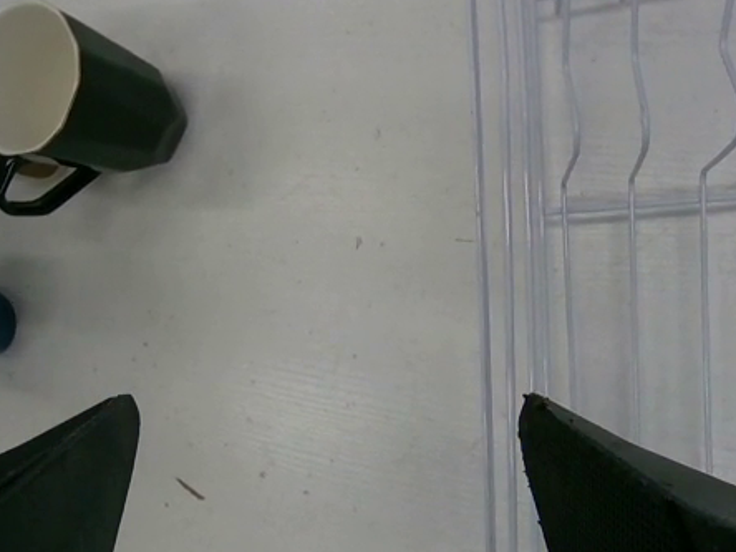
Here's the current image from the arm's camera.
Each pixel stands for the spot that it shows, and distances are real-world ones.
The segment joining point (392, 410) and point (10, 146) has a length of 10.2 inches.
The estimated depth of point (392, 410) from the camera is 15.1 inches.
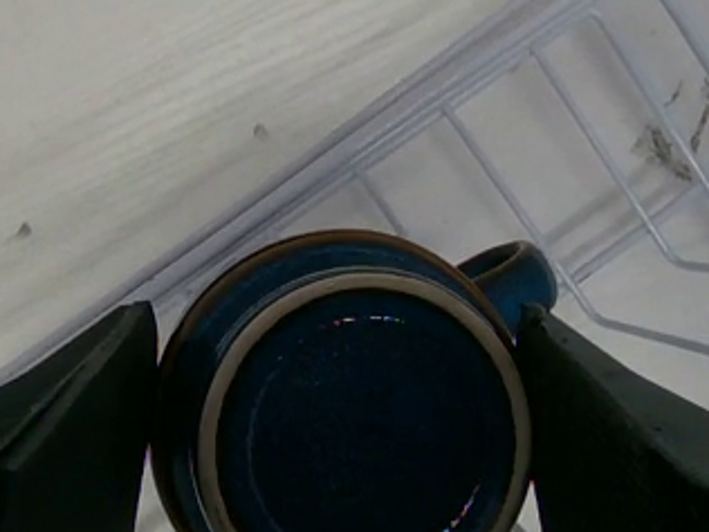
The segment joining point (135, 176) and point (573, 391) has a length of 7.0 inches.
The estimated depth of point (447, 113) from the camera is 10.6 inches.
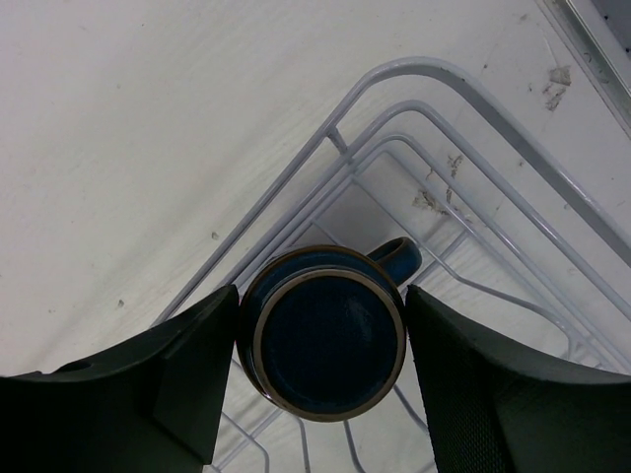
The segment joining point (573, 142) and point (200, 210) has a length of 8.3 inches.
The estimated depth of point (19, 159) from the camera is 8.9 inches.
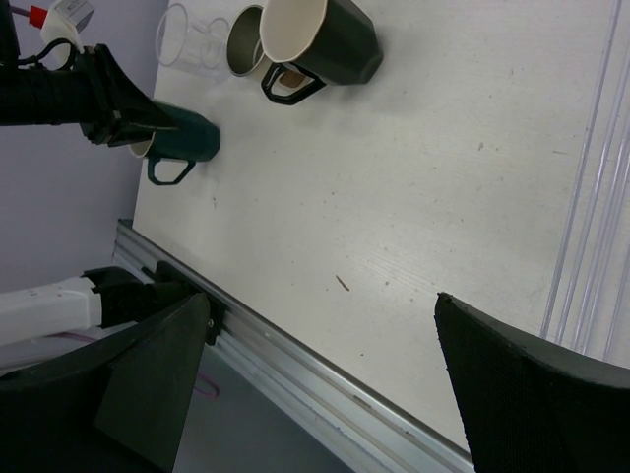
The segment joining point (553, 176) and point (386, 94) has a length of 7.4 inches.
The estimated depth of point (285, 99) from the camera is 16.1 inches.
